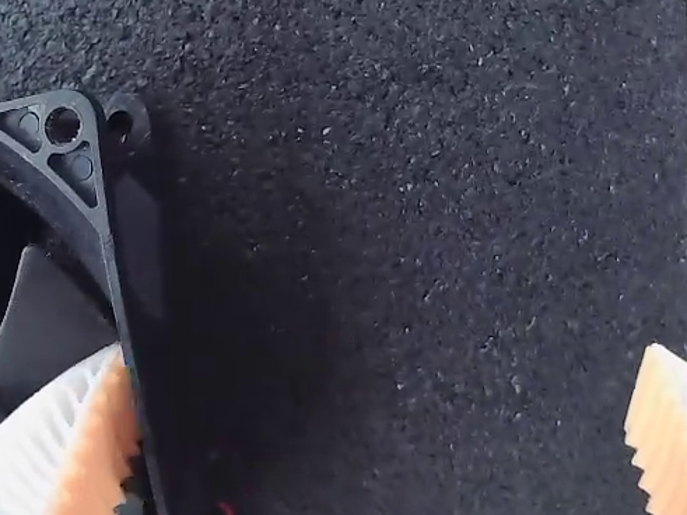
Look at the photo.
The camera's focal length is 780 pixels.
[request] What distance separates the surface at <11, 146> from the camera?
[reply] 8.8cm or so.
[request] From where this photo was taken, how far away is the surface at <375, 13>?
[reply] Maybe 11.8cm.
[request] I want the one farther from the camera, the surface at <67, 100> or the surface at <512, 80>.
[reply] The surface at <512, 80> is farther.
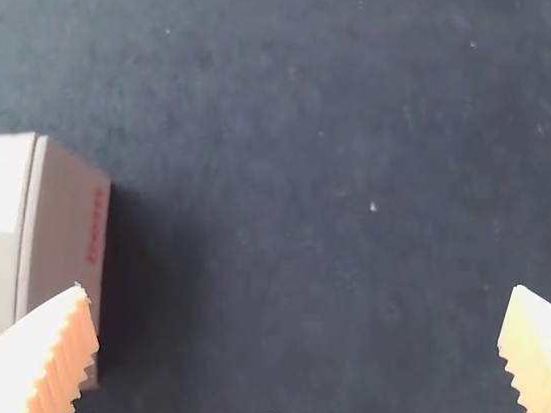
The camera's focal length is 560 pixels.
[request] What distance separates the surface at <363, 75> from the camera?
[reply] 32.6cm or so.
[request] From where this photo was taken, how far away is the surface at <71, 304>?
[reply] Maybe 12.1cm.
